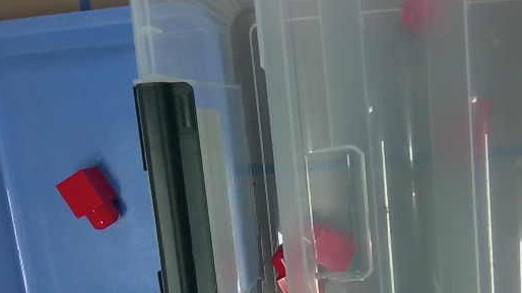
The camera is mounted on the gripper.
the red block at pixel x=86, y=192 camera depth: 442 mm.
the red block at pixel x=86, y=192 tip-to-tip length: 57 mm.
